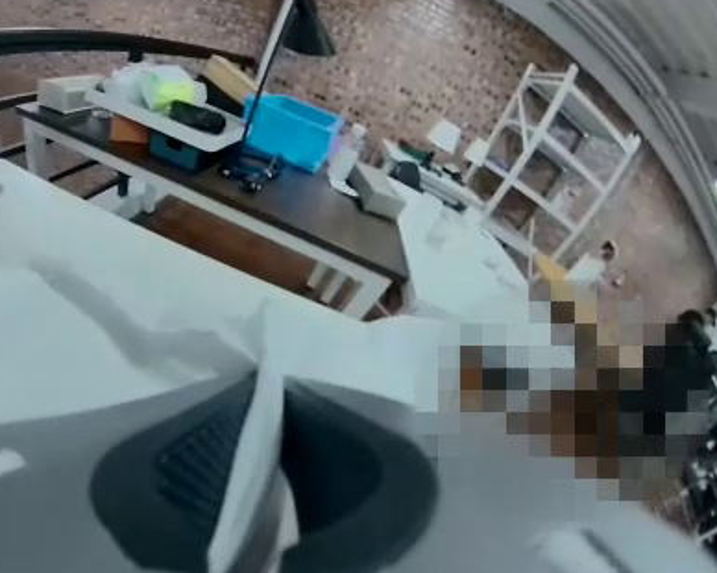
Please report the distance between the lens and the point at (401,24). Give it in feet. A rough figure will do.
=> 6
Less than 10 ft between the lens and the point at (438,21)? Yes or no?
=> yes
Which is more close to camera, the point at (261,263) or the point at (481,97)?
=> point at (261,263)
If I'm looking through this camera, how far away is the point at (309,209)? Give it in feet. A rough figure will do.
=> 2
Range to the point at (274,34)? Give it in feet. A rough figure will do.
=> 6
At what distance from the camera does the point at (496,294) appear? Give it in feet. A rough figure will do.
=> 3
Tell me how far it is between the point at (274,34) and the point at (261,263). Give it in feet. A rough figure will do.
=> 7
